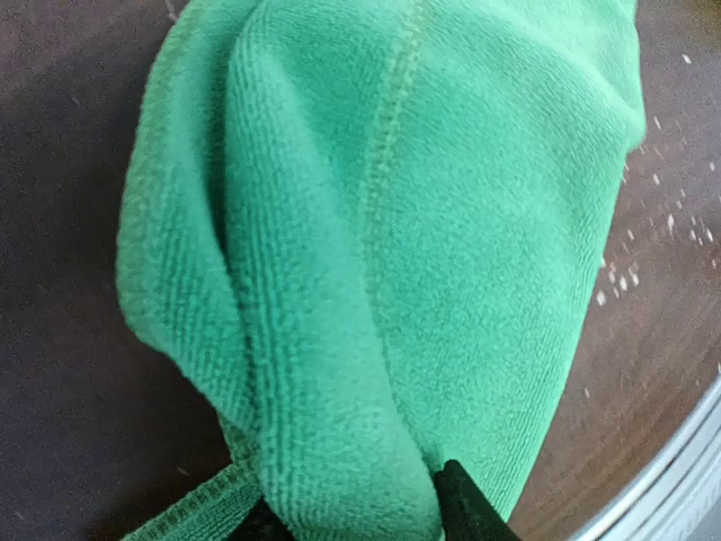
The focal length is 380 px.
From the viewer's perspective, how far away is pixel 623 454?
133mm

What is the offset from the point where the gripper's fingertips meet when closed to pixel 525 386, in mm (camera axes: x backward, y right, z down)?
(-12, 46, -22)

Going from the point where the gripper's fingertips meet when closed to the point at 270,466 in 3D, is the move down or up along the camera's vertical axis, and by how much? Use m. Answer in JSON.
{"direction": "up", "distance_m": 0.017}

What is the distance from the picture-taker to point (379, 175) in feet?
0.31

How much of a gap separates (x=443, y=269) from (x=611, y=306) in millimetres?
75

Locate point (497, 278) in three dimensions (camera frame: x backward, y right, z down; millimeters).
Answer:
(-103, 36, -1)

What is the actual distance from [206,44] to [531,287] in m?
0.11

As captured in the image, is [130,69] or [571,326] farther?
[571,326]

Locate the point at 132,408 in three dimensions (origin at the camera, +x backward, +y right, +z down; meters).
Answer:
(-0.081, -0.061, 0.033)

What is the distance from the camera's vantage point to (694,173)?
0.453 feet

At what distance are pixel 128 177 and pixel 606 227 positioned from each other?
0.484 ft

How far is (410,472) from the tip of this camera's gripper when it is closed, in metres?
0.03

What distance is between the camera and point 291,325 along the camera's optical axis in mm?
74

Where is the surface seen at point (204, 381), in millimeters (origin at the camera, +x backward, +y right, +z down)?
(-73, -35, 21)

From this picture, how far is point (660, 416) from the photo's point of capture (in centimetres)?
14.0

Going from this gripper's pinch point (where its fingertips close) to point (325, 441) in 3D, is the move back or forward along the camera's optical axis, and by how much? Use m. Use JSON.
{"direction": "back", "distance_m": 0.026}

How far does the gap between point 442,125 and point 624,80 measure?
0.10m

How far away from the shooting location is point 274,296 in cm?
7.4

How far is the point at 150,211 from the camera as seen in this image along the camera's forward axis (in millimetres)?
74

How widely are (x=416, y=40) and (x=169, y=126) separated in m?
0.07

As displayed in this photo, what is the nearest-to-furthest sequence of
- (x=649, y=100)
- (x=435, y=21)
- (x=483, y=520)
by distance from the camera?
(x=483, y=520) < (x=435, y=21) < (x=649, y=100)

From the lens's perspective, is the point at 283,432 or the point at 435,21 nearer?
the point at 283,432

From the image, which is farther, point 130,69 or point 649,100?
point 649,100

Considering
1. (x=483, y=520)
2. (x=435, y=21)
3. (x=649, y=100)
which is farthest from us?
(x=649, y=100)

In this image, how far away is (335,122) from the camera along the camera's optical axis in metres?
0.09

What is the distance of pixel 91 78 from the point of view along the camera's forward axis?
72 mm

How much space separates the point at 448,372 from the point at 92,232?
0.10 metres
